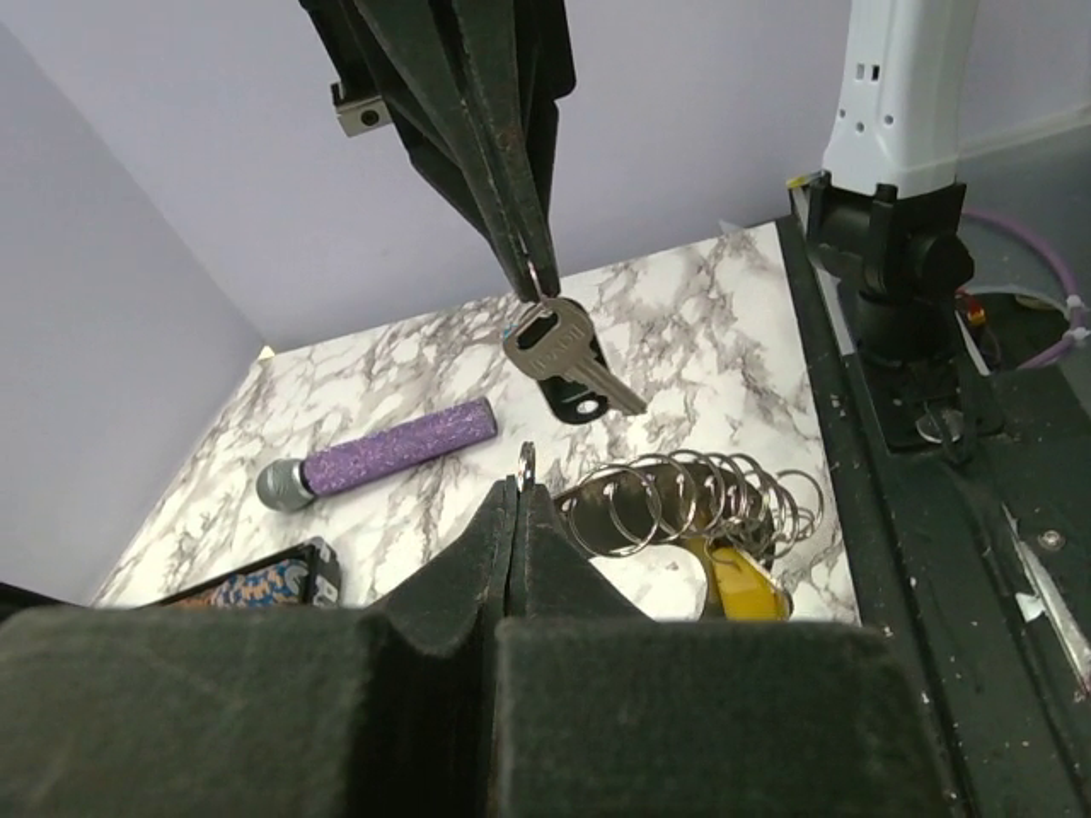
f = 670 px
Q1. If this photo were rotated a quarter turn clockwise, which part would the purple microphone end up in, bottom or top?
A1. Top.

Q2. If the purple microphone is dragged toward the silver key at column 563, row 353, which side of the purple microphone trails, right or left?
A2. Left.

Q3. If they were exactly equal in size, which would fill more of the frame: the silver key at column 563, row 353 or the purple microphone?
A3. The silver key.

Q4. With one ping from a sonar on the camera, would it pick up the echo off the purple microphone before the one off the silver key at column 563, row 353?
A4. No.

